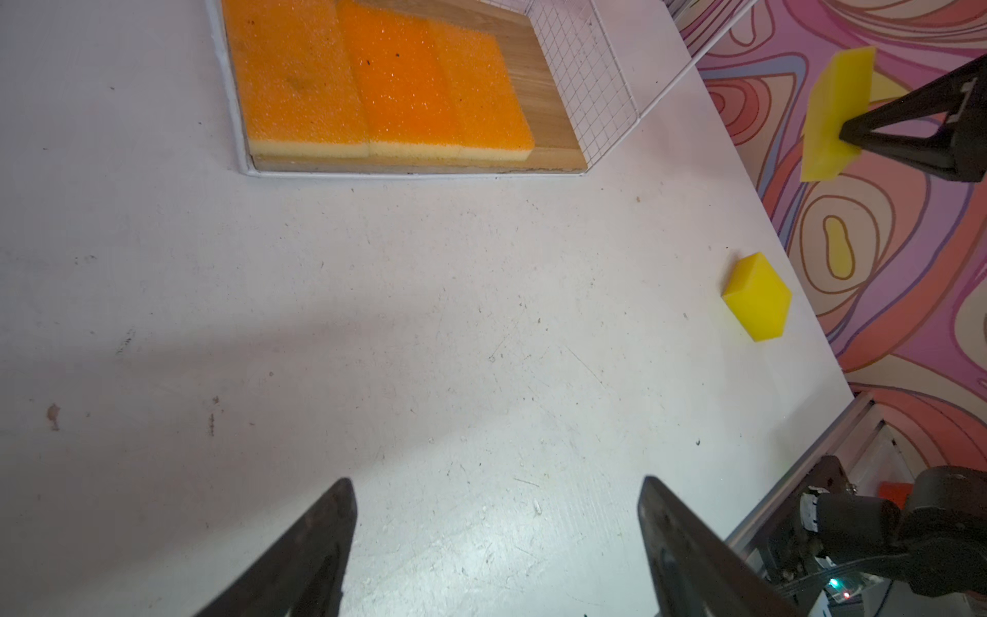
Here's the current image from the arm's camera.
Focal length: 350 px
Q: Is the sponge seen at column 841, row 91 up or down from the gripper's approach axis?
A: up
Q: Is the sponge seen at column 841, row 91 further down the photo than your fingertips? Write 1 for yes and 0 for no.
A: 0
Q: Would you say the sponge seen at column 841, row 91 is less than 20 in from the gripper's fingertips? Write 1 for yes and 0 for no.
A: 1
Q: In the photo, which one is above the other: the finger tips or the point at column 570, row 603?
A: the finger tips
